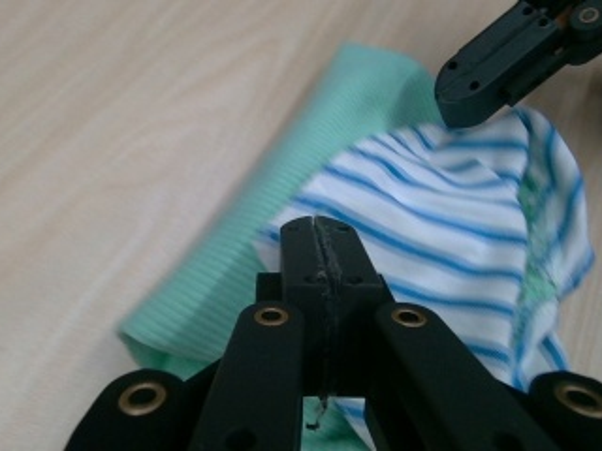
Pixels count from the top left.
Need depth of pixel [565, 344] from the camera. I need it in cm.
16.8

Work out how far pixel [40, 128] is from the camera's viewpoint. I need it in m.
0.173

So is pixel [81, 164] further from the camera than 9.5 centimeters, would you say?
yes

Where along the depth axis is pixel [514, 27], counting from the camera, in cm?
14.5

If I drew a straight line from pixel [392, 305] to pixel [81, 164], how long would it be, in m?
0.149

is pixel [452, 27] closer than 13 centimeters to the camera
no

